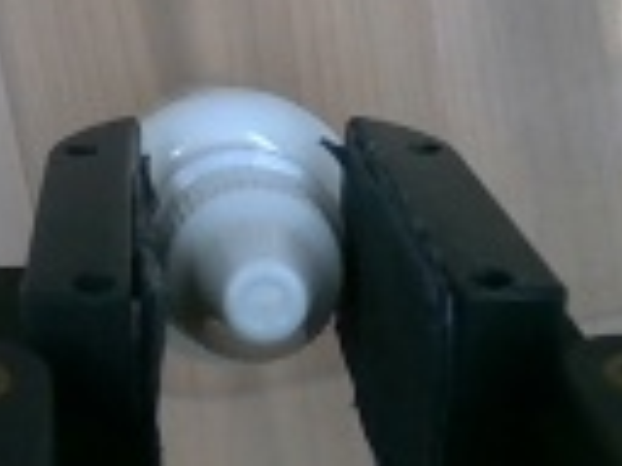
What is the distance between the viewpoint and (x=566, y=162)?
0.177 m

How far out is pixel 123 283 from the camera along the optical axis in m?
0.077

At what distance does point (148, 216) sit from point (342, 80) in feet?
0.264

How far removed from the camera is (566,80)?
0.572 feet

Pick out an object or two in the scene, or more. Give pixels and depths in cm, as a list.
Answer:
- small white bottle (230,186): 9.6 cm

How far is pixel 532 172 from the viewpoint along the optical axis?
6.97 inches

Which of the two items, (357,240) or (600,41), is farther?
(600,41)

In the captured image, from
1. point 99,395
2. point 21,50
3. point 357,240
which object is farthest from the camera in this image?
point 21,50

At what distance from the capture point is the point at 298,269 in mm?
93

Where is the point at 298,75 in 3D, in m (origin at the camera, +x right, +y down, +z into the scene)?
(-0.002, -0.025, 0.169)

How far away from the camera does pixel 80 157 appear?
0.097 m

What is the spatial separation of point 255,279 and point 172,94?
3.28 inches

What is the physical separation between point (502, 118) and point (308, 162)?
7.8 cm

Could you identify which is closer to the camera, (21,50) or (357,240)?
(357,240)

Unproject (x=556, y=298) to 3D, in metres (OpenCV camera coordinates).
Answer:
(0.016, 0.004, 0.076)

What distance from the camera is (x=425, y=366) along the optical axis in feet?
0.259

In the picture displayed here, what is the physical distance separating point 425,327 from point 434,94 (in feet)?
0.325

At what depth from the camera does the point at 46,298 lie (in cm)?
7.4
